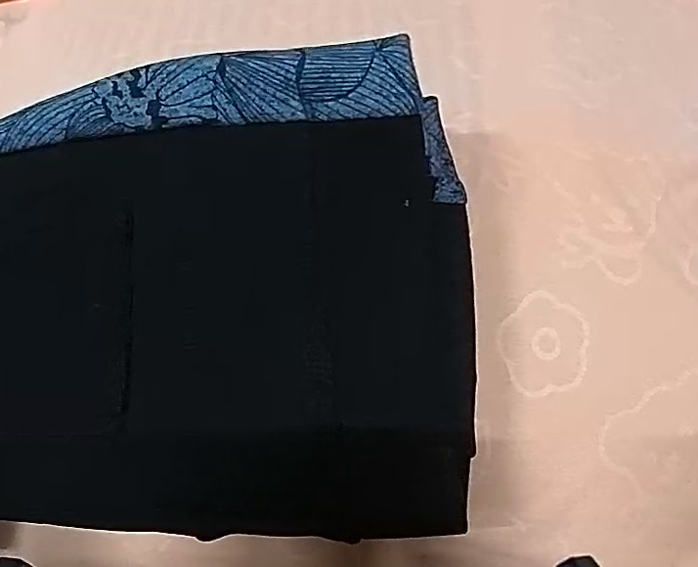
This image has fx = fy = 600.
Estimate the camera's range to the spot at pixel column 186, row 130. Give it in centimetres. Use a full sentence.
Along the camera's viewing axis, the spot at pixel column 186, row 130 is 23.6cm out.

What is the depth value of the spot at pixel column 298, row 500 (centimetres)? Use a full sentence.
The range from the camera to the spot at pixel column 298, row 500 is 20.5cm.

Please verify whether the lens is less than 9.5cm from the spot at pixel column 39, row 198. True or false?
false

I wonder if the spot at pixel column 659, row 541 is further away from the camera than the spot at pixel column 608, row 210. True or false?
false

